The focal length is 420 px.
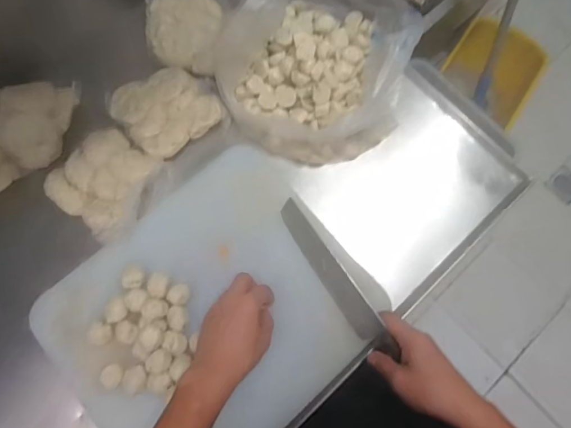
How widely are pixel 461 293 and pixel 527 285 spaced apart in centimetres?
25.2

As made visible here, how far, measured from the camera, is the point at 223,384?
1.547 feet

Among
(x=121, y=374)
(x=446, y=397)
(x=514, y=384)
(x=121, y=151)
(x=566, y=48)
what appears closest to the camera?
(x=446, y=397)

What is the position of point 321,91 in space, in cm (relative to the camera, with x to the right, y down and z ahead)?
(5.3, -17.9, 60.0)

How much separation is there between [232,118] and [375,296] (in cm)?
34.1

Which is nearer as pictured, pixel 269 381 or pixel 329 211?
pixel 269 381

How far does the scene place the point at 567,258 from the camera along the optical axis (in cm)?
155.1

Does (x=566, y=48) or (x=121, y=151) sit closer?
(x=121, y=151)

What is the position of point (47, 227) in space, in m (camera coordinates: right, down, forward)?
(-0.356, 0.018, 0.648)

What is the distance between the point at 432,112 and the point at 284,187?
0.924 ft

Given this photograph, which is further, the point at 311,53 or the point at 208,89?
the point at 208,89

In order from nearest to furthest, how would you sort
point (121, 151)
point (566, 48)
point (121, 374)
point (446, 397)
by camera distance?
point (446, 397) < point (121, 374) < point (121, 151) < point (566, 48)

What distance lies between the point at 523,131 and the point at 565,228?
393 millimetres

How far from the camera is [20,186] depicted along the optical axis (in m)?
0.643

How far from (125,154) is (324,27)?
36.9 centimetres

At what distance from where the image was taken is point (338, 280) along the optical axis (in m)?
0.565

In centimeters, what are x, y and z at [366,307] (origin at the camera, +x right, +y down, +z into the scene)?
(10.3, 11.6, 54.5)

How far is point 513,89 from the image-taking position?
1.440 m

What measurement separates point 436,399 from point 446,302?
3.720 feet

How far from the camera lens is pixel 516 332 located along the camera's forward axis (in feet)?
4.908

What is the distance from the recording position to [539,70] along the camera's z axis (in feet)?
4.539

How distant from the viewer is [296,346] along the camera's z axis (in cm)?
61.3

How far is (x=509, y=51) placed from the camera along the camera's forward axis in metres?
1.395
